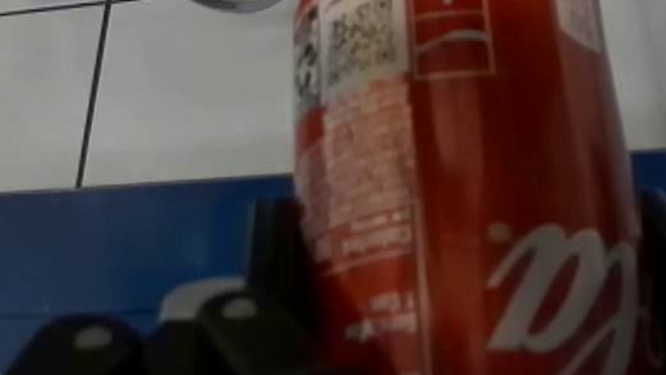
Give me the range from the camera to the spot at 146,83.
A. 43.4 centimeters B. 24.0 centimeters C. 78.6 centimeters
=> C.
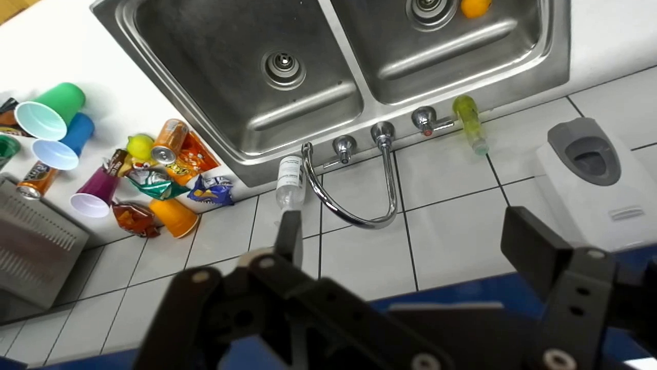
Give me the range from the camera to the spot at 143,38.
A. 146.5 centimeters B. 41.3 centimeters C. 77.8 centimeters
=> C.
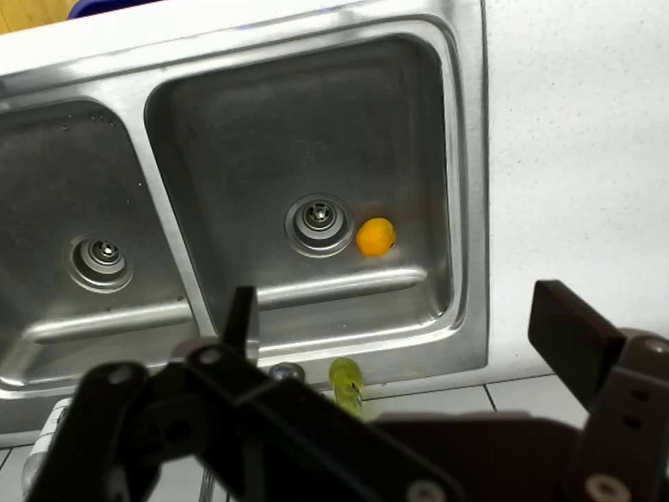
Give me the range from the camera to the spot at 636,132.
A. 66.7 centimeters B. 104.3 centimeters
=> A.
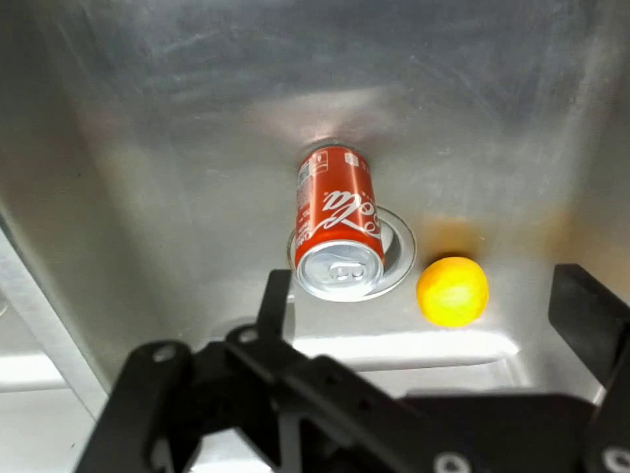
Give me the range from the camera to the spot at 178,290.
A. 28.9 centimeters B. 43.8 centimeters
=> B.
